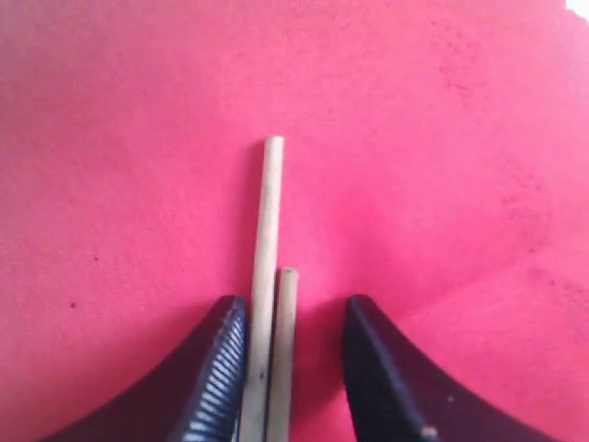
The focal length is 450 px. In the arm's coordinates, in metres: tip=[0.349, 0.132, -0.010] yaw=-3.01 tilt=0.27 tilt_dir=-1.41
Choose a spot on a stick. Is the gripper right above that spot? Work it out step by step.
Stick: pixel (252, 427)
Where the gripper would land: (298, 330)
Gap right in the image ≈ -0.011 m
Gap up in the image ≈ -0.019 m
Image right, in the arm's axes = (cos(yaw), sin(yaw)) = (cos(-3.01), sin(-3.01)) = (-0.991, -0.131)
Image up, in the arm's axes = (-sin(yaw), cos(yaw)) = (0.131, -0.991)
Move = gap right * image right + gap up * image up = -0.011 * (-0.991, -0.131) + (-0.019) * (0.131, -0.991) = (0.008, 0.020) m
New position = tip + move = (0.349, 0.132) + (0.008, 0.020) = (0.357, 0.152) m
Distance to move = sqrt(0.008^2 + 0.020^2) = 0.022 m
Lined up (within 0.02 m)? 0.022 >= 0.02, so no
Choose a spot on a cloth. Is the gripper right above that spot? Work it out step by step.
Cloth: pixel (433, 117)
Where the gripper would land: (298, 330)
Gap right in the image ≈ 0.034 m
Gap up in the image ≈ 0.056 m
Image right, in the arm's axes = (cos(yaw), sin(yaw)) = (cos(-3.01), sin(-3.01)) = (-0.991, -0.131)
Image up, in the arm's axes = (-sin(yaw), cos(yaw)) = (0.131, -0.991)
Move = gap right * image right + gap up * image up = 0.034 * (-0.991, -0.131) + 0.056 * (0.131, -0.991) = (-0.026, -0.060) m
New position = tip + move = (0.349, 0.132) + (-0.026, -0.060) = (0.323, 0.072) m
Distance to move = sqrt((-0.026)^2 + (-0.060)^2) = 0.065 m
Lined up (within 0.02 m)? 0.065 >= 0.02, so no
